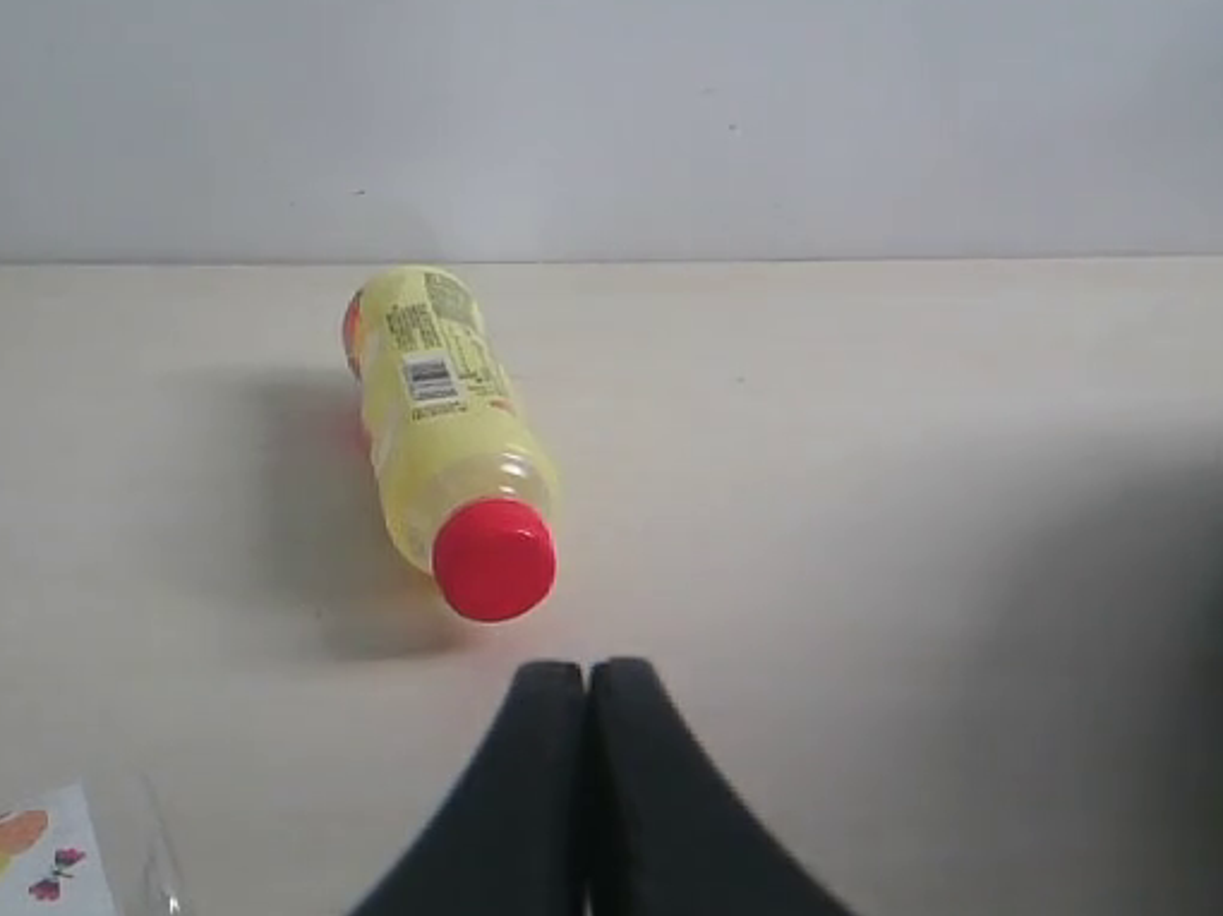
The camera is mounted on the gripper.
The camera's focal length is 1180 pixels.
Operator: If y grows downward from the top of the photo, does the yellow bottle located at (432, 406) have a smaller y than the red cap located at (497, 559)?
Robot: Yes.
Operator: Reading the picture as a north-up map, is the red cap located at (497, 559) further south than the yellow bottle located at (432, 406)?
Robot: Yes.
